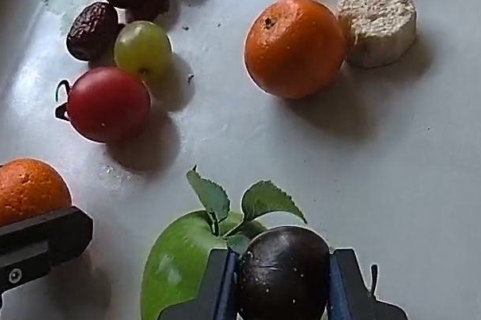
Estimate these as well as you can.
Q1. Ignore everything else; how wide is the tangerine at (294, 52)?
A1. roughly 33 mm

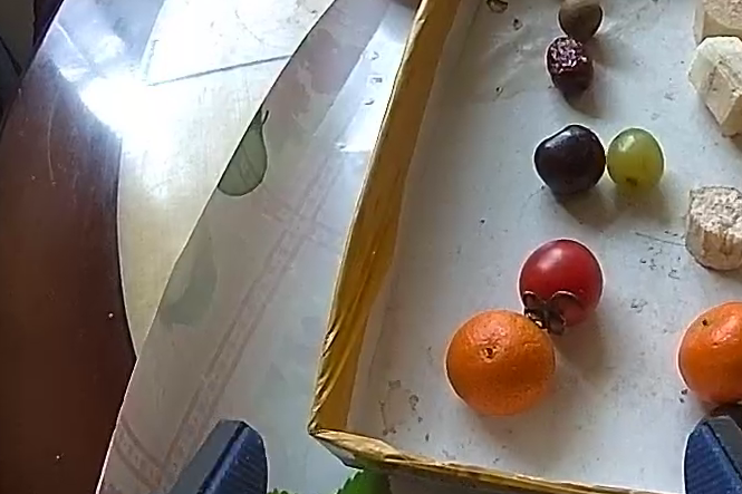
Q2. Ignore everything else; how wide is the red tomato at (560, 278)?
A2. roughly 31 mm

